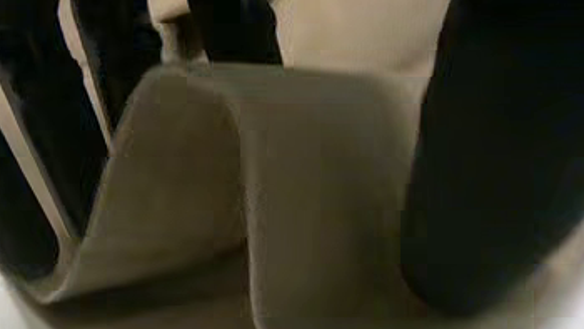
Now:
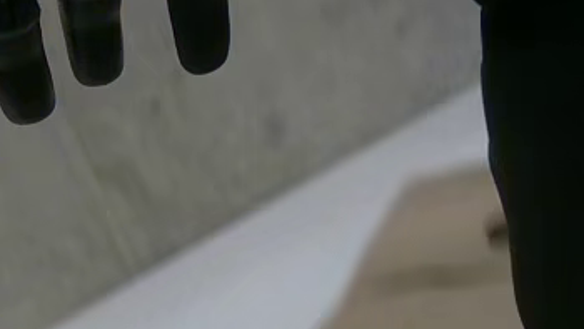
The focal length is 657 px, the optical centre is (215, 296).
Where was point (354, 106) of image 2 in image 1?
out of view
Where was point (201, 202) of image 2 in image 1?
out of view
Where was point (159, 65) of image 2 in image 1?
out of view
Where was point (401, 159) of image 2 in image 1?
out of view
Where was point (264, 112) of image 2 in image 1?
out of view
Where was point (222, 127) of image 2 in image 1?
out of view
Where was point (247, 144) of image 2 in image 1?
out of view
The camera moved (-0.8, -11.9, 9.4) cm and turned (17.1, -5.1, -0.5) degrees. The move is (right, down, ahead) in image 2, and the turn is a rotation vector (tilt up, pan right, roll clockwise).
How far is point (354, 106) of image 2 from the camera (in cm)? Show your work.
In image 1: out of view, so can't triangulate
Depth ≈ 75.8 cm
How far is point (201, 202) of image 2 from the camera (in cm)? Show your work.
In image 1: out of view, so can't triangulate
Depth ≈ 71.0 cm
